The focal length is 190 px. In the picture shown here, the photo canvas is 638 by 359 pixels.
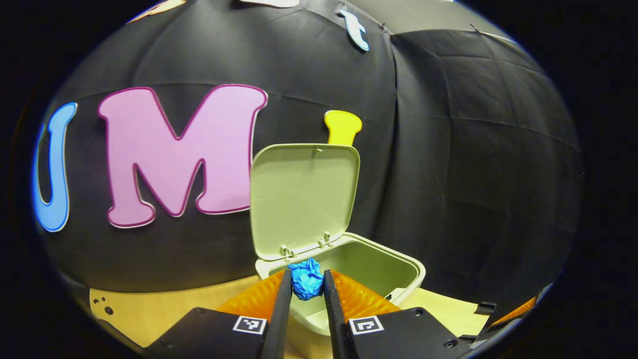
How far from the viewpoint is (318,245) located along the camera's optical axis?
1.030 feet

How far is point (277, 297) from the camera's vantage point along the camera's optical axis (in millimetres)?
87

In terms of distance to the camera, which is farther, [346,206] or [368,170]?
[368,170]

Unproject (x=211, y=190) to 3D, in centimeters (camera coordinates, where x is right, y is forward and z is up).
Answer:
(-21.7, 32.8, -2.2)

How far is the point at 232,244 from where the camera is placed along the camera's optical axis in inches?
15.41

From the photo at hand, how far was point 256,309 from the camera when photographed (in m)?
0.068

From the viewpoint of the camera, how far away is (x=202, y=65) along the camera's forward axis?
0.812 ft

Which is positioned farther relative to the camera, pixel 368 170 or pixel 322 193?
pixel 368 170

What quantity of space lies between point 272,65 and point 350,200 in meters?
0.398

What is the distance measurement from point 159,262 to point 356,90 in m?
0.819

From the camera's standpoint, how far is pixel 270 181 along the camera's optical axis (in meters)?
0.241

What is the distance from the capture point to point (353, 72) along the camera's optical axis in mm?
549

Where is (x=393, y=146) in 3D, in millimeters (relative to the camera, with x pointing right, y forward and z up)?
(360, 829, 183)

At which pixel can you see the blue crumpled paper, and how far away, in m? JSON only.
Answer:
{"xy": [306, 278], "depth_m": 0.121}

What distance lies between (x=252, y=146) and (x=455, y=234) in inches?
33.60

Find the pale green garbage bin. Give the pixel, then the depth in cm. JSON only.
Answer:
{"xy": [394, 263], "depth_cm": 26.0}

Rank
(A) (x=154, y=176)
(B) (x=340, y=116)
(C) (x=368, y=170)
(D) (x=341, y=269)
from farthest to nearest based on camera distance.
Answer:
(C) (x=368, y=170), (B) (x=340, y=116), (D) (x=341, y=269), (A) (x=154, y=176)

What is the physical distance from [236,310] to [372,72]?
2.837ft

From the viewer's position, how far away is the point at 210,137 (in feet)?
1.002
